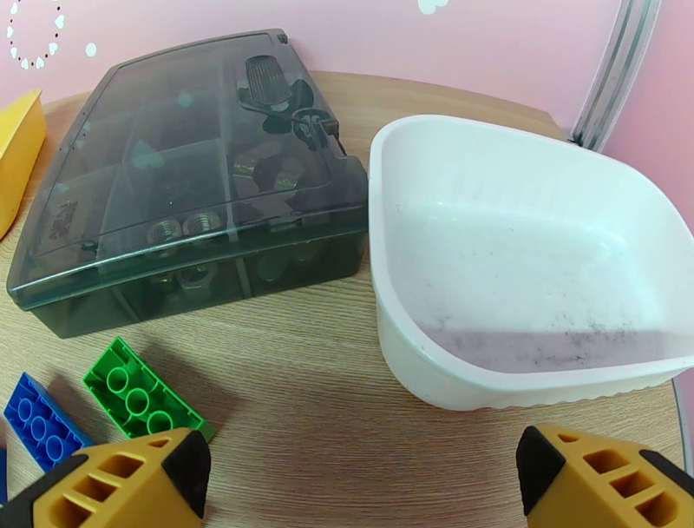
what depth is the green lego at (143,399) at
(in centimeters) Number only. 13.2
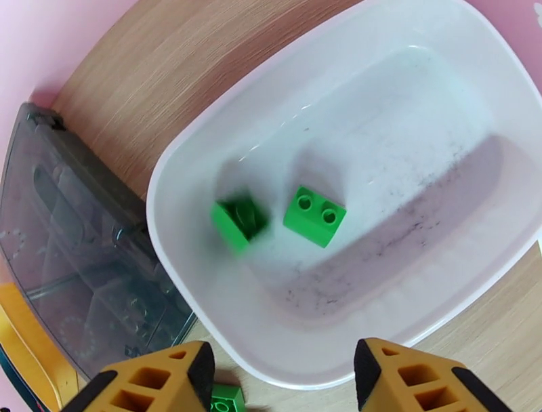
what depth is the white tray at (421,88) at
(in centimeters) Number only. 17.0
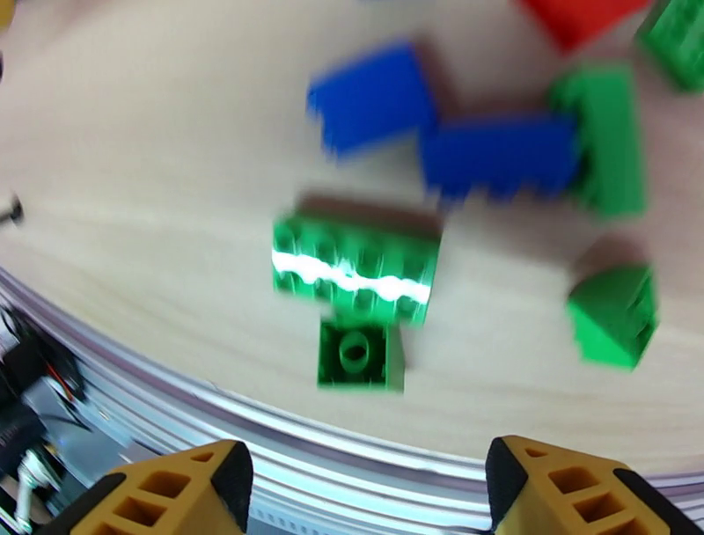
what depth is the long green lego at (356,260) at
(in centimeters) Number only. 13.3
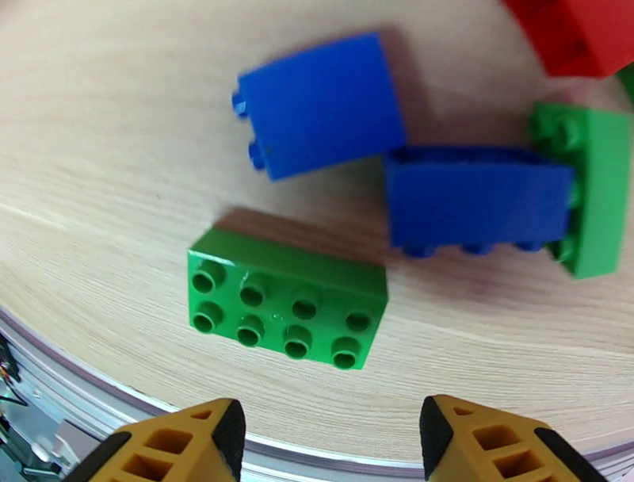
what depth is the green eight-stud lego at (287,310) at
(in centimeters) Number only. 10.0
